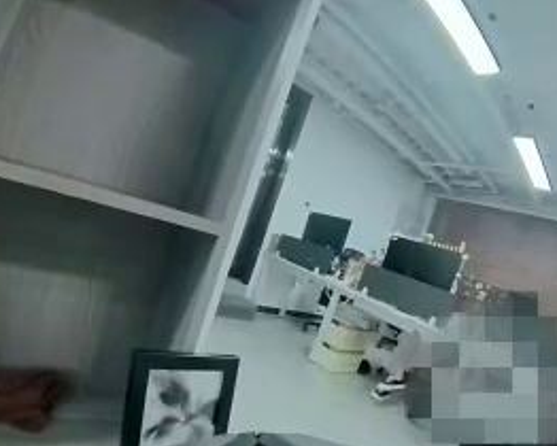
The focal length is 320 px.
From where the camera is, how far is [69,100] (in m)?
0.310

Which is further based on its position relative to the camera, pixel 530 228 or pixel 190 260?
pixel 530 228

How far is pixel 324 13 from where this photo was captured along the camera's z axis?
8.400 feet

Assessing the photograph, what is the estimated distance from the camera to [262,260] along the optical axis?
373.4 cm

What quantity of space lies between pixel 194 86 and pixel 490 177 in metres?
5.312

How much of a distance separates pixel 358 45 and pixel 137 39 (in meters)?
3.071

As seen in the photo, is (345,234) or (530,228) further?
(530,228)

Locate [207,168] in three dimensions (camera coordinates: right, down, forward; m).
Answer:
(-0.085, -0.066, 0.382)

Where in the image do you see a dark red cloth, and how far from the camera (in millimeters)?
[1, 396], 247 millimeters

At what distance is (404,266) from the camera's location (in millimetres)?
2415

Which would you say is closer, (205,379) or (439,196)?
(205,379)

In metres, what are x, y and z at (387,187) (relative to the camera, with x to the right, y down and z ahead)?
(1.665, -0.554, 4.812)

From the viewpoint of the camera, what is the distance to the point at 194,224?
285mm

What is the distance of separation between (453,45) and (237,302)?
323.1cm

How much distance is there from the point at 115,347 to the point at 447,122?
4216mm

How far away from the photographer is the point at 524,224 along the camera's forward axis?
4.372m

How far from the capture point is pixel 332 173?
13.625 feet

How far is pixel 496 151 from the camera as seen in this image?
12.434 feet
